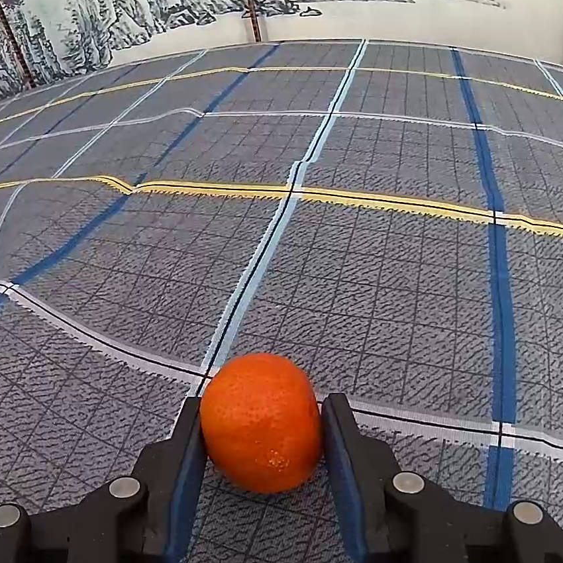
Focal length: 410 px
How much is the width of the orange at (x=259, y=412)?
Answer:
Approximately 3.1cm.
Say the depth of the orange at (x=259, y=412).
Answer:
Approximately 9.9cm.
